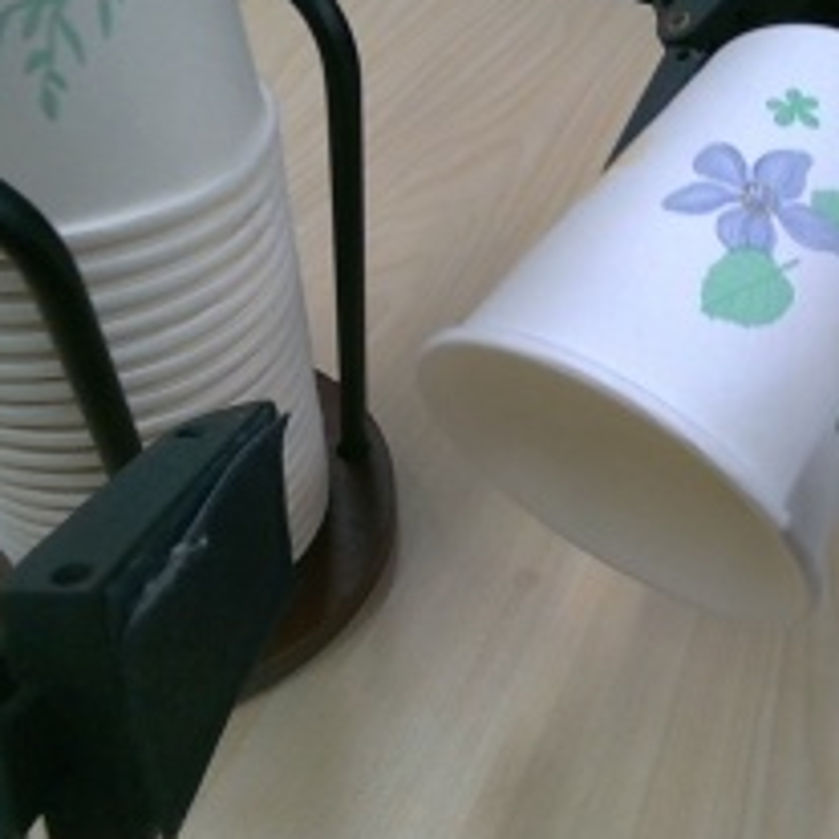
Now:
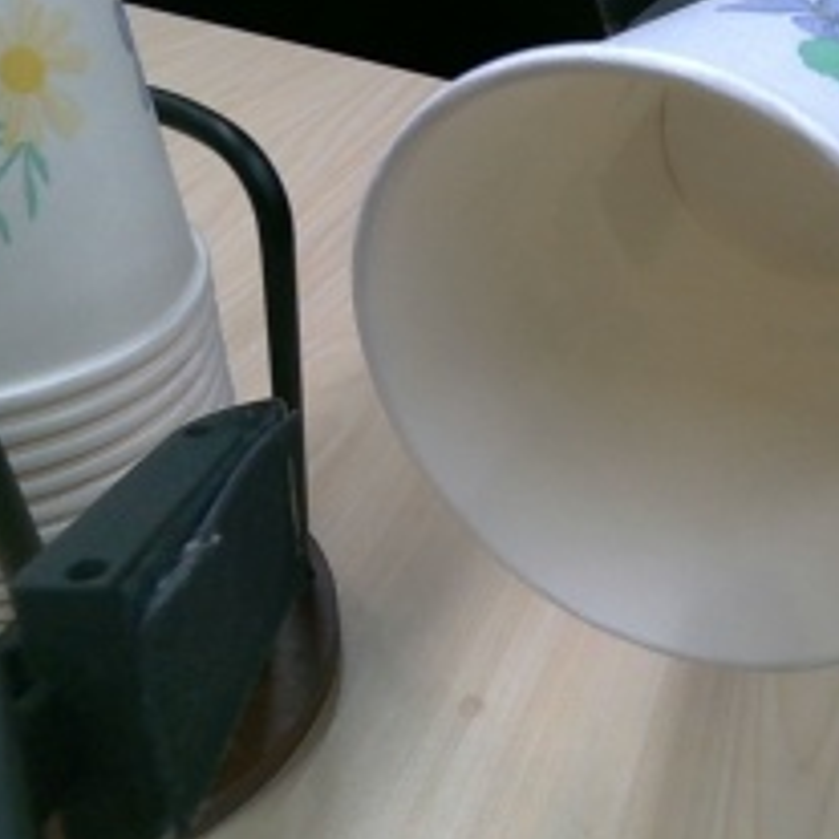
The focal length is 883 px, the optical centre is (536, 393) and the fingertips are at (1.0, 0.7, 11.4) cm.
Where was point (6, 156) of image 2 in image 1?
out of view
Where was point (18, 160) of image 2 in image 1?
out of view
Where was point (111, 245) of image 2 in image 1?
[182, 76]
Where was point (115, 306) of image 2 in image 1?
[188, 141]
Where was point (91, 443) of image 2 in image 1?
[167, 286]
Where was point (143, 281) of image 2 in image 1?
[214, 118]
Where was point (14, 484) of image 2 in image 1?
[95, 324]
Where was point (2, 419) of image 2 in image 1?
[84, 254]
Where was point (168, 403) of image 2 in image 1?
[240, 250]
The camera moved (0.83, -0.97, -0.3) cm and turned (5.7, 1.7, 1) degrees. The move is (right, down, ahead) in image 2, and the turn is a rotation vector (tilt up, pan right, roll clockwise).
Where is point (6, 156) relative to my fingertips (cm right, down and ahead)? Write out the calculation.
Same point in image 1: out of view, so can't triangulate
Estimated depth ≈ 11.0 cm
Right of the camera = (x - centre x) * depth / focal length = (6 - 536) * 11.0 / 883 = -6.6 cm
Down from the camera = (y - centre y) * depth / focal length = (156 - 393) * 11.0 / 883 = -3.0 cm
Offset = (right, down, depth) - fingertips = (-6.6, -3.0, 11.0) - (1.0, 0.7, 11.4) = (-7.6, -3.7, -0.4) cm
Between the fingers? no
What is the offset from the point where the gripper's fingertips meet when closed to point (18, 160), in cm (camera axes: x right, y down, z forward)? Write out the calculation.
Same point in image 1: out of view, so can't triangulate
Estimated depth ≈ 11.2 cm
Right of the camera = (x - centre x) * depth / focal length = (18 - 536) * 11.2 / 883 = -6.6 cm
Down from the camera = (y - centre y) * depth / focal length = (160 - 393) * 11.2 / 883 = -3.0 cm
Offset = (right, down, depth) - fingertips = (-6.6, -3.0, 11.2) - (1.0, 0.7, 11.4) = (-7.6, -3.7, -0.2) cm
Between the fingers? no
